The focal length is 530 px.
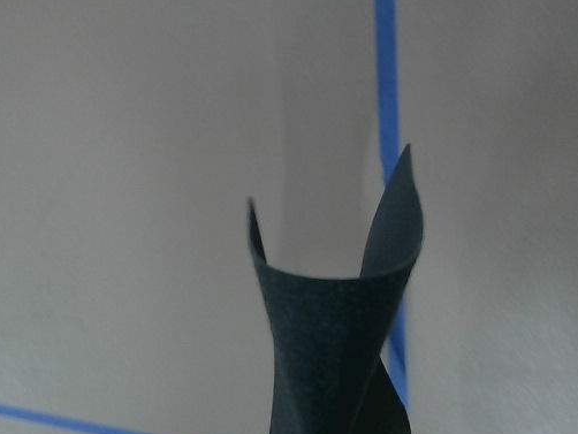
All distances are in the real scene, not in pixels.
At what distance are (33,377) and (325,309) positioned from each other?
1.213ft

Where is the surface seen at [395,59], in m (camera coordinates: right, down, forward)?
(0.050, -0.074, 0.249)

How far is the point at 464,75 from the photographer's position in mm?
241

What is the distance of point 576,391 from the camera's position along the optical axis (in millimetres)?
264

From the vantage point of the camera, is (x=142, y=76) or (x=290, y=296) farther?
(x=142, y=76)

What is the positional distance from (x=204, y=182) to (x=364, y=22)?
0.405 ft

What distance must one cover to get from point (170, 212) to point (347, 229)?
0.356 feet

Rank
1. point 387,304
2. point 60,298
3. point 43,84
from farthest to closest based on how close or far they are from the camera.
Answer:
point 60,298, point 43,84, point 387,304

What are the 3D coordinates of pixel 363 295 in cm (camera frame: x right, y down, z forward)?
(1.6, 1.7, 11.4)

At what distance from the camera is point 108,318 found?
0.361 metres

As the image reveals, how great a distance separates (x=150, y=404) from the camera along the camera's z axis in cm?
37.0

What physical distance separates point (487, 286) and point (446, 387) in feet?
0.206

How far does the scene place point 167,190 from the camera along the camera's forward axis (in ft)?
1.033

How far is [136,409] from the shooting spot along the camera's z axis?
1.233 ft

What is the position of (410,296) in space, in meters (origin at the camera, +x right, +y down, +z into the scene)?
(0.063, 0.041, 0.280)

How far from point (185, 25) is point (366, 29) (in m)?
0.098

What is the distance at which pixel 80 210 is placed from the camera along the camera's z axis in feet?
1.125

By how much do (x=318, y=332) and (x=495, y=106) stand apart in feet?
0.547

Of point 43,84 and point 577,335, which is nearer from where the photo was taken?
point 577,335

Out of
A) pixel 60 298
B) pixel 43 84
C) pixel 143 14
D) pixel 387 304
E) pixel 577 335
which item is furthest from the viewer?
pixel 60 298

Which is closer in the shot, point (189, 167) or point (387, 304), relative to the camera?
point (387, 304)

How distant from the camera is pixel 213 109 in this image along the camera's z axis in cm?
28.9

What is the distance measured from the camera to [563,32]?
223 mm
